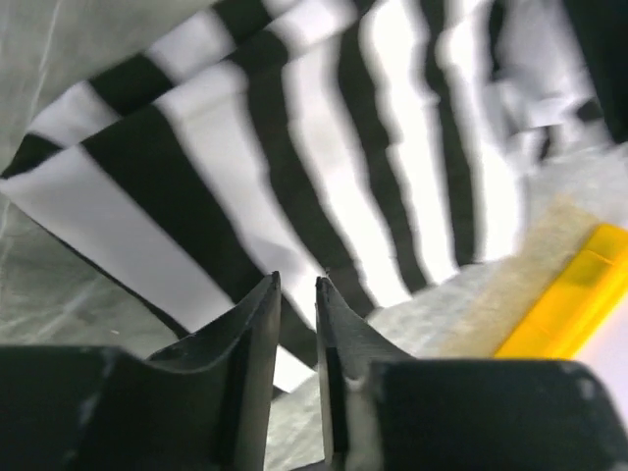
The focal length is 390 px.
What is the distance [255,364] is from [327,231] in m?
0.102

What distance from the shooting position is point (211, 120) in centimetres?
12.2

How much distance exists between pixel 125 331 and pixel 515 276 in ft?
1.339

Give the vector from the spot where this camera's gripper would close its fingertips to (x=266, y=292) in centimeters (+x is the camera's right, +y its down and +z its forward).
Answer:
(-0.9, -0.1, -2.9)

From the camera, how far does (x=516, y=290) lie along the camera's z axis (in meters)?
0.461

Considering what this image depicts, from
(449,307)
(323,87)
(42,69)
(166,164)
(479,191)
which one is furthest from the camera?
(449,307)

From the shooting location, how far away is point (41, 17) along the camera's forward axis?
9.1 centimetres

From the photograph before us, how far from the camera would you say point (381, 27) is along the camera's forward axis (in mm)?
142

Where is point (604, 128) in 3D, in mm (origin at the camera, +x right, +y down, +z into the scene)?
(101, -38, 131)

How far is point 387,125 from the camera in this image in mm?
168

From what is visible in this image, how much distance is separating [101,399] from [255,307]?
75mm

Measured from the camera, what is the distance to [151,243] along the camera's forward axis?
13.1 centimetres

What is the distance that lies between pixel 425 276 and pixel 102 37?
20.2cm

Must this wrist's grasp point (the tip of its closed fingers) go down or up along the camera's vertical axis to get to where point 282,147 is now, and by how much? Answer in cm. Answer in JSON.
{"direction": "up", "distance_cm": 5.1}

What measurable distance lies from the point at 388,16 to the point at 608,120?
3.36 inches

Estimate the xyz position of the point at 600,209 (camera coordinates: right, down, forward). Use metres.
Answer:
(0.377, -0.037, 0.498)

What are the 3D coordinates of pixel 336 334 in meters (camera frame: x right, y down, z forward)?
(0.005, 0.022, 0.089)

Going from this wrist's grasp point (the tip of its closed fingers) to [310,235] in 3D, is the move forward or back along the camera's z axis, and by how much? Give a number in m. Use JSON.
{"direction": "forward", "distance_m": 0.025}

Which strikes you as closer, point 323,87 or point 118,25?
point 118,25

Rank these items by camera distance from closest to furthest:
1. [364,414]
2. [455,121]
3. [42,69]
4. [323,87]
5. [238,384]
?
[364,414]
[238,384]
[42,69]
[323,87]
[455,121]

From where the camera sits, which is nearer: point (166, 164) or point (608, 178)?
point (166, 164)

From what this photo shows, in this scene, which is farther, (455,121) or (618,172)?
(618,172)

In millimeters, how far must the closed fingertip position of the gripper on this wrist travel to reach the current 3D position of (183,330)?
53

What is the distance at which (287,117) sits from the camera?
0.138 m

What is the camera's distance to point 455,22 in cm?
16.1

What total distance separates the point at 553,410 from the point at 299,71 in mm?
127

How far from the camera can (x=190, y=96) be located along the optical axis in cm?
11.6
